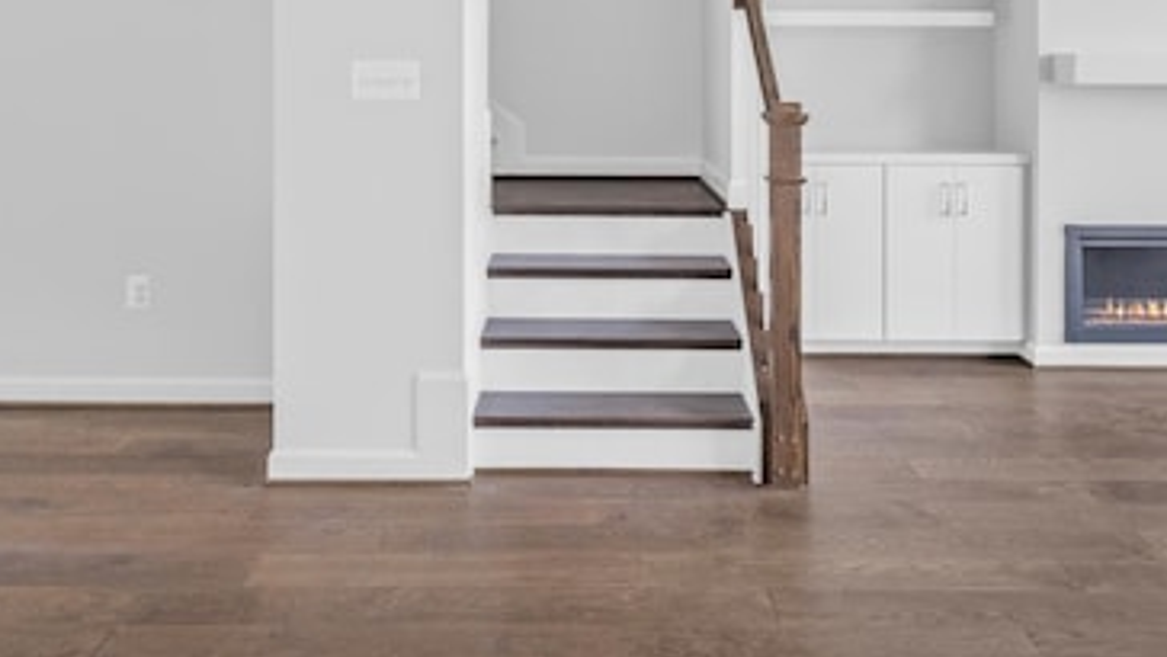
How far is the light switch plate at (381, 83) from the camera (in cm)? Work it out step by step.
Opposite edges: (349, 80), (422, 80)
True span ≈ 21.1 cm
Span in the image = 422 − 349 = 73 px
Focal length ≈ 1450 px
Distance from the camera = focal length × true span ÷ span in the image = 1450 × 21.1 ÷ 73 = 419.1 cm
